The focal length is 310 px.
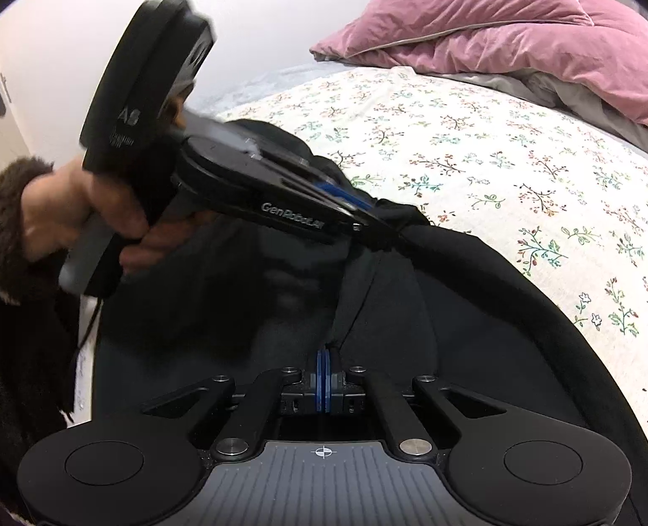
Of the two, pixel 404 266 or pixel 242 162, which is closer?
pixel 242 162

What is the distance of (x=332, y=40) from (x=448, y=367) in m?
1.059

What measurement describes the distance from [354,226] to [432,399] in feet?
0.373

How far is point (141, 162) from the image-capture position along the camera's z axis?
0.126m

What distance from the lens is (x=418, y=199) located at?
27.1 centimetres

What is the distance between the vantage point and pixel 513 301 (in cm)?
16.0

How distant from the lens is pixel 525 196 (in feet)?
0.815

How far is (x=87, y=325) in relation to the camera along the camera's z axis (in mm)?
233

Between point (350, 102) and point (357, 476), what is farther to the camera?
point (350, 102)

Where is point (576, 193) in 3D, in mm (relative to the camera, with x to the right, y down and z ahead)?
(257, -75, 241)

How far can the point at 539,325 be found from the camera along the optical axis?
14.7 centimetres

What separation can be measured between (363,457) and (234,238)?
0.228 metres

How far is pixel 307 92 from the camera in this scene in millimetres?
649

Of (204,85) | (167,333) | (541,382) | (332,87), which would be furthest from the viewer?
(204,85)

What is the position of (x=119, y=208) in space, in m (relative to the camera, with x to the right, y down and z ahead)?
(-0.100, -0.028, 0.131)

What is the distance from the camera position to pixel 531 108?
42.4 cm

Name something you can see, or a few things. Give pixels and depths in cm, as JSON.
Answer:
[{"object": "black pants", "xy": [408, 317], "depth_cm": 15.9}]

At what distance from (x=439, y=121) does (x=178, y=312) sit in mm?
414
